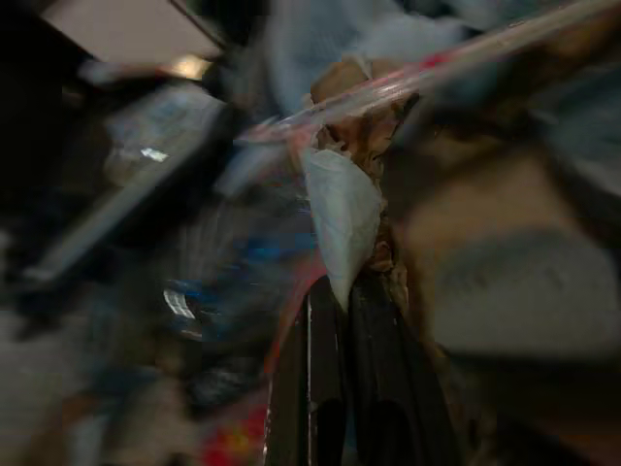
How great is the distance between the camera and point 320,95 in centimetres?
12.3

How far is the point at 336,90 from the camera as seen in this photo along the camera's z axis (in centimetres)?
12.1

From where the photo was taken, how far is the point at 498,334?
10.2cm

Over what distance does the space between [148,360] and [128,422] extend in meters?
0.035

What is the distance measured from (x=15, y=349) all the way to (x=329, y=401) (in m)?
0.314

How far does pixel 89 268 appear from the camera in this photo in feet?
0.886

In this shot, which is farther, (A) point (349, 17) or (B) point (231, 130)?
(B) point (231, 130)

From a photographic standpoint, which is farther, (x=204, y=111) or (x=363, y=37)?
(x=204, y=111)

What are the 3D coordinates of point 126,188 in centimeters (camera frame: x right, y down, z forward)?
(-12.5, -2.6, 26.6)

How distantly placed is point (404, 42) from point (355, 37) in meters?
0.036

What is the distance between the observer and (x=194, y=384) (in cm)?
17.8

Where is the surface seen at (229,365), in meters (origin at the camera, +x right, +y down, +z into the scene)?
(-0.035, 0.059, 0.168)

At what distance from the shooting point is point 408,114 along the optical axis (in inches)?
4.40

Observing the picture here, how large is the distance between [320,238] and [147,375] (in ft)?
0.618

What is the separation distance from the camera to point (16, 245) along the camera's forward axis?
0.960 ft

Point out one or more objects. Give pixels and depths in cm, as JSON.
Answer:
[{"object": "crumpled white scrap", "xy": [340, 218], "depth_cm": 9.2}]

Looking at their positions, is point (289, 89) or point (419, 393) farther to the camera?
point (289, 89)

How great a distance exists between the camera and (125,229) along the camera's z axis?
27.2 centimetres
